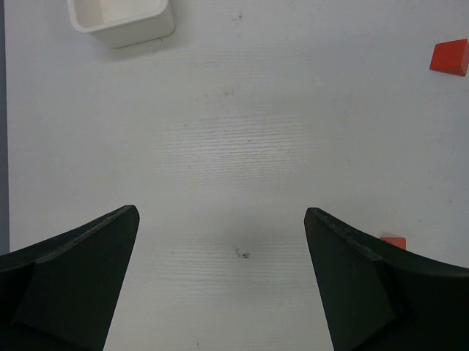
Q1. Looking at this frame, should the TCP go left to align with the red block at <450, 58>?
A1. no

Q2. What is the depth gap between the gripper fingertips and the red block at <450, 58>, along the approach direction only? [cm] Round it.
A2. 21

